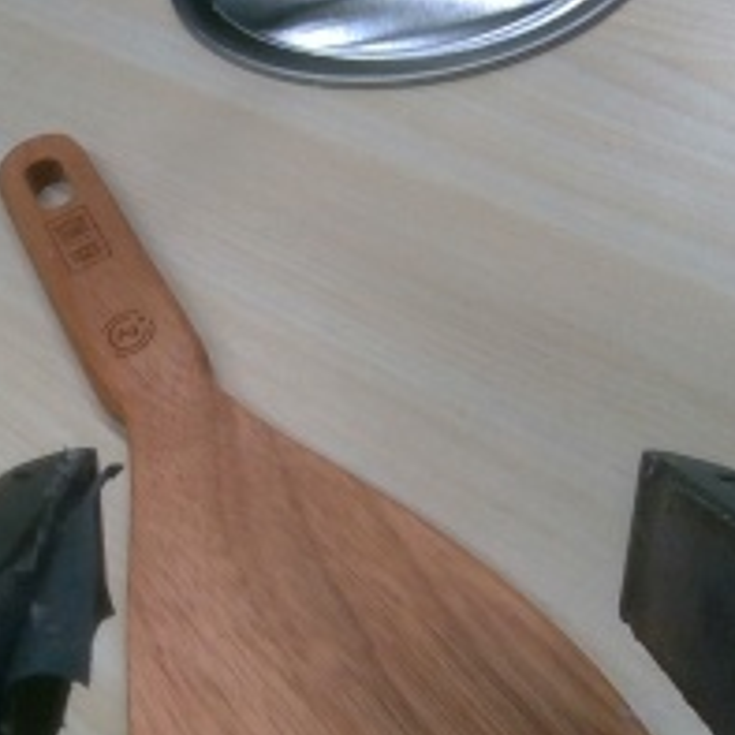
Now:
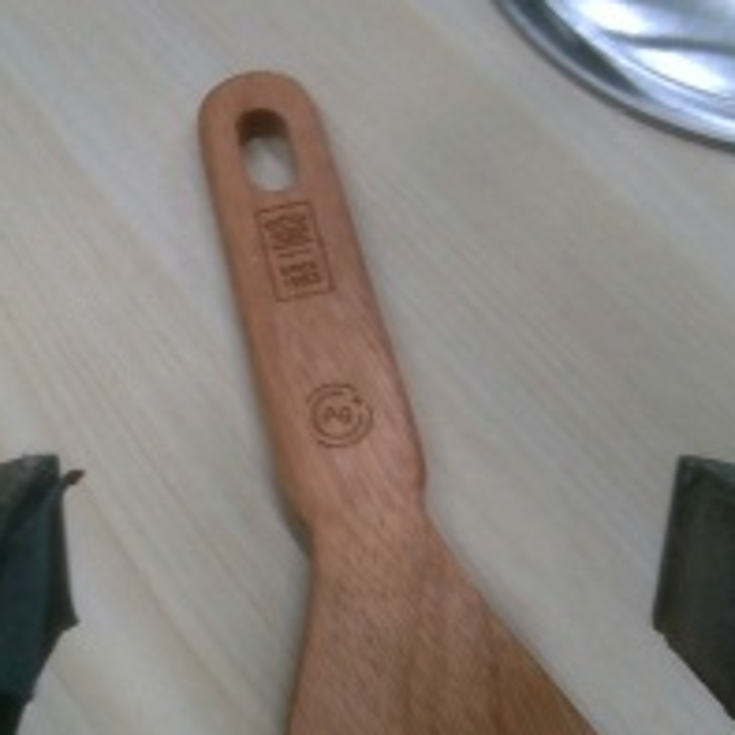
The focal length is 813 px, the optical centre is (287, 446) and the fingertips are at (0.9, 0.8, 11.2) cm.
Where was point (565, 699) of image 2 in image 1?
[343, 470]
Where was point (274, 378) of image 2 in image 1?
[77, 325]
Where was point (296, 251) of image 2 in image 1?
[80, 239]
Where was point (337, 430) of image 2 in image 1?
[129, 343]
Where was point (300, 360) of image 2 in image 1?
[94, 306]
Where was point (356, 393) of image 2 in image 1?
[139, 314]
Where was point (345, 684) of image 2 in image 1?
[168, 515]
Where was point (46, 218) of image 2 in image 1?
out of view
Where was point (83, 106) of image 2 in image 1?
out of view
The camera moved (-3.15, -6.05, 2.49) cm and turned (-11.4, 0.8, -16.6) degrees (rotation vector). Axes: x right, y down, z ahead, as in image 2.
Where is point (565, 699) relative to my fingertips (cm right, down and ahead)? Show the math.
Match in image 1: (343, 470)
Lens distortion: small
Without the rotation = (343, 470) rotated by (11.4, -0.8, 16.6) degrees = (347, 323)
Shift in y = 323 - 699 = -376 px
Pixels from centre = 323 - 446 = -123 px
Depth = (focal length * move down - pixels from centre * move ahead) / shift = (813 * (-6.05) - (-123) * 2.49) / (-376) = (-4918.65 - (-306.27)) / (-376) = -4612.38 / (-376) = 12.3 cm
Right of the camera = (x - centre x) * depth / focal length = (565 - 287) * 12.3 / 813 = 4.2 cm
Down from the camera = (y - centre y) * depth / focal length = (699 - 446) * 12.3 / 813 = 3.8 cm
Offset = (right, down, depth) - fingertips = (4.2, 3.8, 12.3) - (0.9, 0.8, 11.2) = (3.3, 3.0, 1.1) cm
If I closed now, would that point be between the fingertips? no
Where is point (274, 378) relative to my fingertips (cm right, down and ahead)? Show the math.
Match in image 1: (77, 325)
Lens distortion: small
Without the rotation = (77, 325) rotated by (11.4, -0.8, 16.6) degrees = (123, 92)
Shift in y = 92 - 378 = -286 px
Pixels from centre = 92 - 446 = -354 px
Depth = (focal length * move down - pixels from centre * move ahead) / shift = (813 * (-6.05) - (-354) * 2.49) / (-286) = (-4918.65 - (-881.46)) / (-286) = -4037.19 / (-286) = 14.1 cm
Right of the camera = (x - centre x) * depth / focal length = (274 - 287) * 14.1 / 813 = -0.2 cm
Down from the camera = (y - centre y) * depth / focal length = (378 - 446) * 14.1 / 813 = -1.2 cm
Offset = (right, down, depth) - fingertips = (-0.2, -1.2, 14.1) - (0.9, 0.8, 11.2) = (-1.1, -2.0, 2.9) cm
If I closed now, would that point be between the fingertips? no
